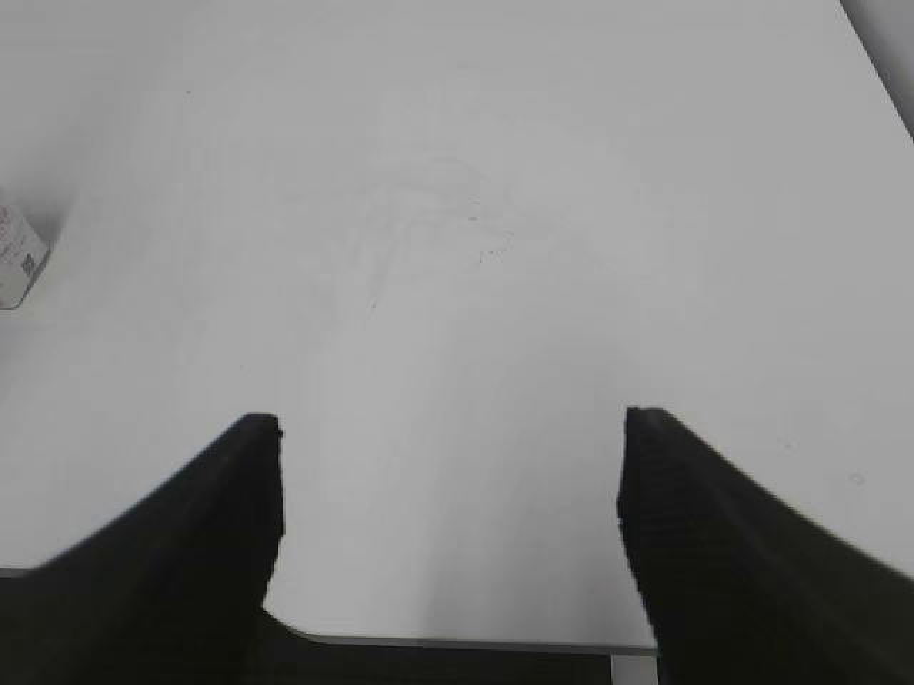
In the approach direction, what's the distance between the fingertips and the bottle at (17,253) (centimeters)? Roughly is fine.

32 cm

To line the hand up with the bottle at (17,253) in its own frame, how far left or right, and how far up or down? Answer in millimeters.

259 mm to the left / 70 mm down

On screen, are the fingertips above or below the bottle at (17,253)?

below

